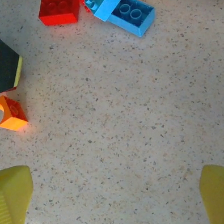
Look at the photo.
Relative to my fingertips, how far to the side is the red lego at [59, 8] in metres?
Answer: left by 0.070
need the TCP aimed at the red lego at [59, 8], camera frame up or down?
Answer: up
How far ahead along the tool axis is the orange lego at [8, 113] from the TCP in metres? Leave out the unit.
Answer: 0.148
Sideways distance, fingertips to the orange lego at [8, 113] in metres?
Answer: left by 0.120
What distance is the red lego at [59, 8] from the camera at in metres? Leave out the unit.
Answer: 0.285
